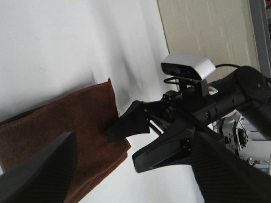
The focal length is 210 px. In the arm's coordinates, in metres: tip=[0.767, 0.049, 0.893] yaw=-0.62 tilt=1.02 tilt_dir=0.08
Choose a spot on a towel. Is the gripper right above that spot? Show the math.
Towel: pixel (64, 126)
Where the gripper would land: (11, 142)
Error right in the image: about 0.058 m
Error up in the image: about 0.018 m
Image right, in the arm's axes = (cos(yaw), sin(yaw)) = (cos(-0.62), sin(-0.62)) = (0.814, -0.581)
Image up, in the arm's axes = (-sin(yaw), cos(yaw)) = (0.581, 0.814)
Move = error right * image right + error up * image up = 0.058 * (0.814, -0.581) + 0.018 * (0.581, 0.814) = (0.058, -0.019) m
Goal = tip + move = (0.767, 0.049) + (0.058, -0.019) = (0.825, 0.030) m
Distance to move = sqrt(0.058^2 + (-0.019)^2) = 0.061 m
Lined up (within 0.02 m)? 0.061 >= 0.02, so no
